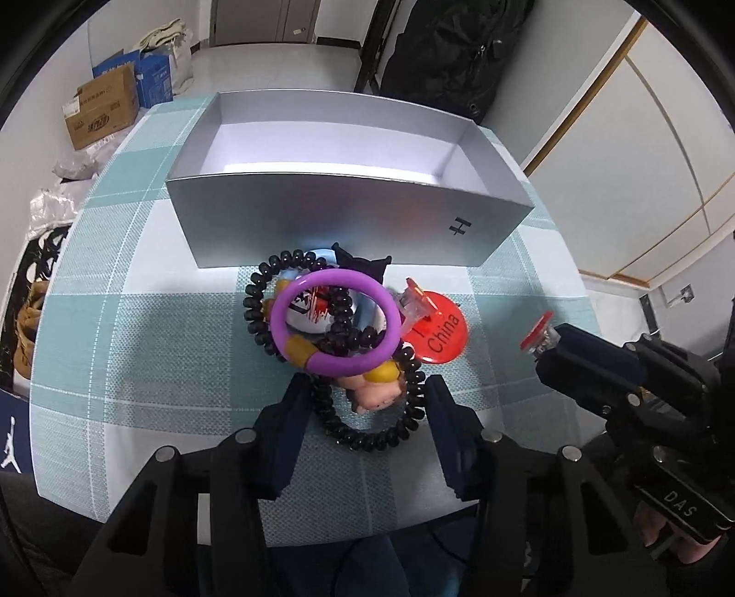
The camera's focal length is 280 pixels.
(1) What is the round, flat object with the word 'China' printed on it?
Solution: It looks like a round badge.
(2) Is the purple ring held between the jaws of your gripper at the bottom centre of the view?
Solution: No, the jaws are open and the ring is lying on the pile beyond them.
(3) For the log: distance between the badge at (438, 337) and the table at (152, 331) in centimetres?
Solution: 15.0 centimetres
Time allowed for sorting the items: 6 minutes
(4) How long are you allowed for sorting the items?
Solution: 6 minutes
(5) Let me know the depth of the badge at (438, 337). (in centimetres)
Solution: 14.4 centimetres
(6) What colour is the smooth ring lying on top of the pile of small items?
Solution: Purple
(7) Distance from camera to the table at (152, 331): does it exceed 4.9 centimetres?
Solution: yes
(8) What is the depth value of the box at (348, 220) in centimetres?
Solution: 12.6 centimetres
